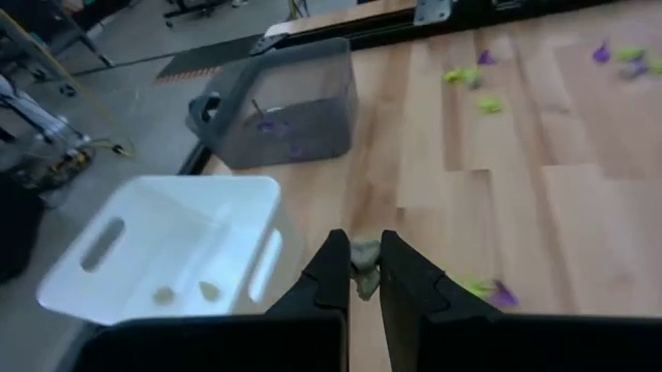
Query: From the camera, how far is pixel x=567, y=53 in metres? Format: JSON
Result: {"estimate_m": 0.394}
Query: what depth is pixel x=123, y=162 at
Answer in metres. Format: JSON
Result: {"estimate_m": 2.268}
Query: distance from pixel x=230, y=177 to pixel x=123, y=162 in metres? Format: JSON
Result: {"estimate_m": 2.390}
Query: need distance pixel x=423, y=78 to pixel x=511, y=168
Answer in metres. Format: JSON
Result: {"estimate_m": 0.191}
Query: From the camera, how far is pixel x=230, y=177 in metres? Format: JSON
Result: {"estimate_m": 0.298}
